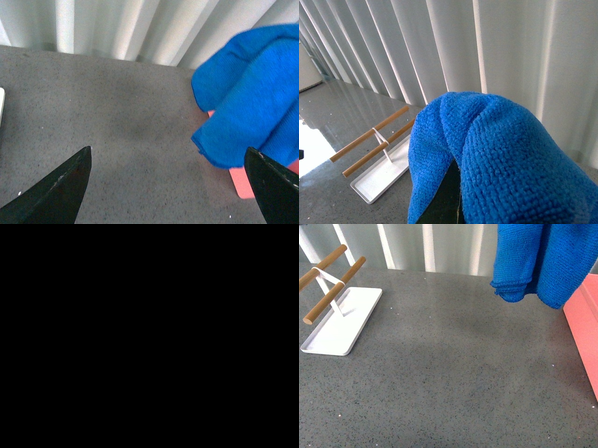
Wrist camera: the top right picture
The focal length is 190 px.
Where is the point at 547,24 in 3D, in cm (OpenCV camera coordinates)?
(18.2, -16.6, 34.1)

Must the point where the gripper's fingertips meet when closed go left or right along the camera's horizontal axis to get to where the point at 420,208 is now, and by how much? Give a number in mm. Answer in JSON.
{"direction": "left", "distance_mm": 22}

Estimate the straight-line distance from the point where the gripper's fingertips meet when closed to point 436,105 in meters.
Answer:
0.03

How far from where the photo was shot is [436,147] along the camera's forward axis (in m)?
0.10

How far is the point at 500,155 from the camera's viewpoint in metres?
0.07

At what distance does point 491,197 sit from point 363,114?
91.1 cm

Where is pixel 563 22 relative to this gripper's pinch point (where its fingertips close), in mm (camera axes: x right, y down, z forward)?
(192, -183, 220)

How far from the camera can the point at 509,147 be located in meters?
0.07

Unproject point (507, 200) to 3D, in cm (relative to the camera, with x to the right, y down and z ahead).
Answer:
(1.9, 2.8, 6.0)

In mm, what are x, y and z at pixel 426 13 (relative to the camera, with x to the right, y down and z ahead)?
(-60, -280, 510)

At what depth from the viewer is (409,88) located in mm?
790

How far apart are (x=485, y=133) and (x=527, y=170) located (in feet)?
0.07

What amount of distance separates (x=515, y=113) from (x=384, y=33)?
695 millimetres

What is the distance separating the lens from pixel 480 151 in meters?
0.07

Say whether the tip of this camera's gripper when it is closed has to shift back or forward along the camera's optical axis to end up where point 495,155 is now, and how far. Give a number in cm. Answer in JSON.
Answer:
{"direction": "back", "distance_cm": 3.4}

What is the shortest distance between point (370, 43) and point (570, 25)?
0.71m

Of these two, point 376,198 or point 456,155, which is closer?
point 456,155

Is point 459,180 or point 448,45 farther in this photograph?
point 448,45

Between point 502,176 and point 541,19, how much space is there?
0.38 meters

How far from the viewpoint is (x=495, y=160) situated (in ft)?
0.22

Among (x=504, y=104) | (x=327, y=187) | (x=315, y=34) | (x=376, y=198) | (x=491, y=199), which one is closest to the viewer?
(x=491, y=199)

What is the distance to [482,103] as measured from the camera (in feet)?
0.29

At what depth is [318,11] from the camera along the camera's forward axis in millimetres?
876

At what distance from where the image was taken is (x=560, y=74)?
1.243 ft

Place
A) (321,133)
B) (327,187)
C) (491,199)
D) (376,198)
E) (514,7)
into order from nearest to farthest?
(491,199) < (514,7) < (376,198) < (327,187) < (321,133)

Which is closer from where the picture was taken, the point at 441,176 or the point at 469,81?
the point at 441,176
